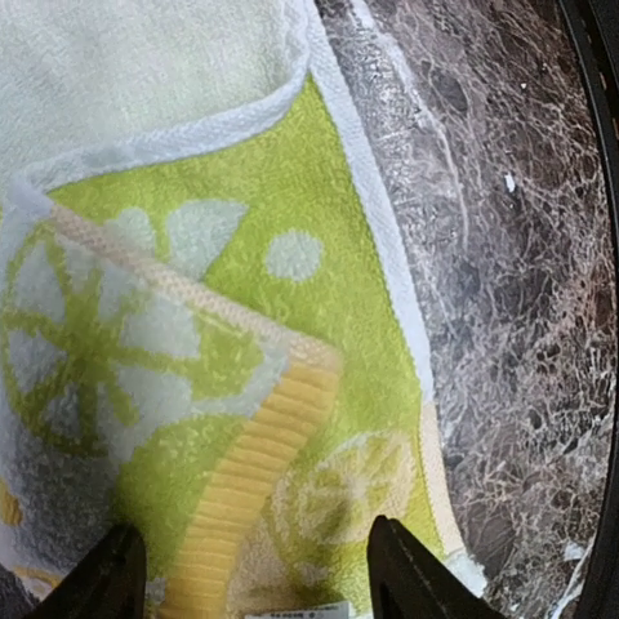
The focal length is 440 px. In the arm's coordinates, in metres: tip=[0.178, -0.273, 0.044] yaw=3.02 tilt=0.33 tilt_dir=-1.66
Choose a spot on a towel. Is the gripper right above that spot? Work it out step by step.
Towel: at (176, 323)
Going straight down, the gripper lands at: (257, 518)
Gap right in the picture ~ -0.017 m
Gap up in the picture ~ 0.051 m
Picture right, in the arm's axes = (cos(yaw), sin(yaw)) = (cos(3.02), sin(3.02)) = (-0.993, 0.121)
Picture up, in the arm's axes = (-sin(yaw), cos(yaw)) = (-0.121, -0.993)
Move = gap right * picture right + gap up * picture up = -0.017 * (-0.993, 0.121) + 0.051 * (-0.121, -0.993) = (0.011, -0.053) m
New position = tip + move = (0.178, -0.273) + (0.011, -0.053) = (0.189, -0.326) m
Length of the move = sqrt(0.011**2 + (-0.053)**2) = 0.054 m
Lined up (within 0.02 m)? 0.054 >= 0.02, so no
